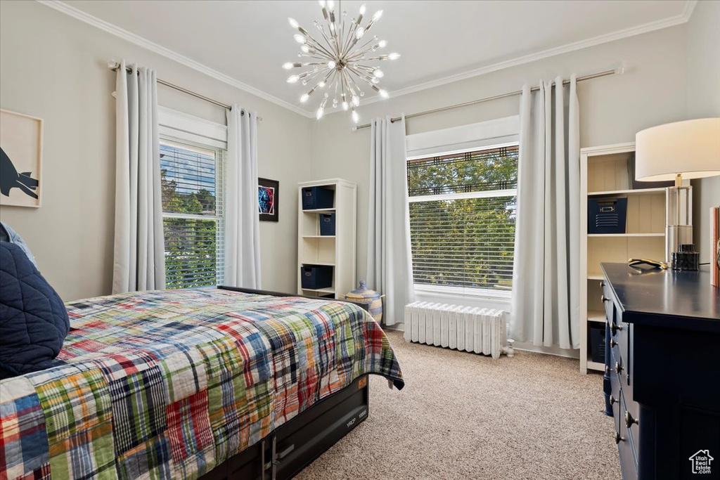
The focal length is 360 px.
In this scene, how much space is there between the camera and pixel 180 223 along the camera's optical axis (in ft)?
11.0

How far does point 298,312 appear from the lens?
1.70 metres

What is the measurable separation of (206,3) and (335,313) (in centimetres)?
240

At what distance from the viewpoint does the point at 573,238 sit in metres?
3.05

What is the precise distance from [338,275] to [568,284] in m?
2.28

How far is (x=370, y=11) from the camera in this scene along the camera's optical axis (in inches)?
105

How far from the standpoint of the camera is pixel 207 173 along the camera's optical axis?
362 cm

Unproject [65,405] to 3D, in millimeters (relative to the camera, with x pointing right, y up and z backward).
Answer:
(-713, -402, -869)

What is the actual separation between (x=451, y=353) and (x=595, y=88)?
103 inches

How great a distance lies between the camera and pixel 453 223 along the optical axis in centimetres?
383

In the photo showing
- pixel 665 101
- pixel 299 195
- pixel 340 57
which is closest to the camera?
pixel 340 57

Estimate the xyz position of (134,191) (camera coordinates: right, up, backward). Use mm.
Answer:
(-1774, 382, -2822)

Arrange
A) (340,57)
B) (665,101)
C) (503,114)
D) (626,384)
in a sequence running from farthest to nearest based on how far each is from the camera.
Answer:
(503,114), (665,101), (340,57), (626,384)

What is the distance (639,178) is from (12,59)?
3.89 meters

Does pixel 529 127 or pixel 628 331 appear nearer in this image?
pixel 628 331

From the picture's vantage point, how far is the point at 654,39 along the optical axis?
112 inches

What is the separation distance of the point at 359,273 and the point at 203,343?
317 cm

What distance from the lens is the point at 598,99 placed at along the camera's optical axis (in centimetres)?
304

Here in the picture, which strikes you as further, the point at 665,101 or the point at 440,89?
the point at 440,89

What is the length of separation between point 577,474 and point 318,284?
3069mm

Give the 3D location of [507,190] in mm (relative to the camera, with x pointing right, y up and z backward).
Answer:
(1454, 486, -3537)

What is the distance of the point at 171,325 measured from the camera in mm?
1483

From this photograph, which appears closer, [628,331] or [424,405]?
[628,331]
